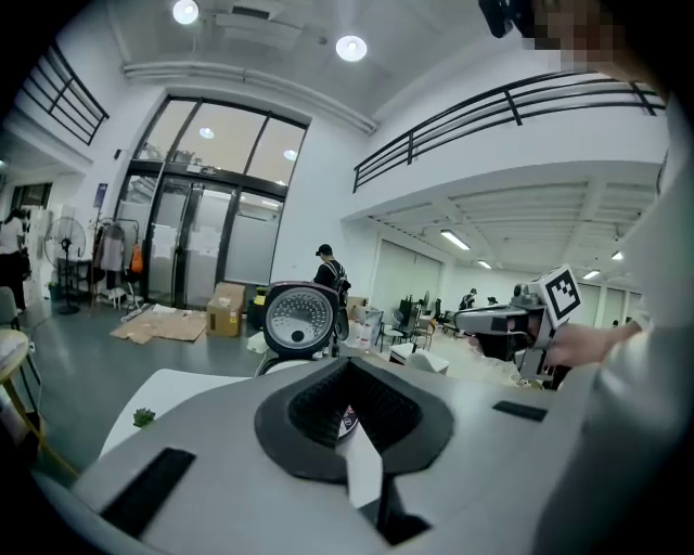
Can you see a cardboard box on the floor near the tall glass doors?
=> Yes, there is one.
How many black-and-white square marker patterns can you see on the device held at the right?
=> There is one marker pattern visible on it.
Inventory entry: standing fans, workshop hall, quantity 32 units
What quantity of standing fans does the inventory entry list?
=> The entry lists 32 units.
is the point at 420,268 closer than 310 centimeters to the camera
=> no
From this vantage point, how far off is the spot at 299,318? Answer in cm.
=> 55
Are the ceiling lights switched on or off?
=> The ceiling lights are switched on.
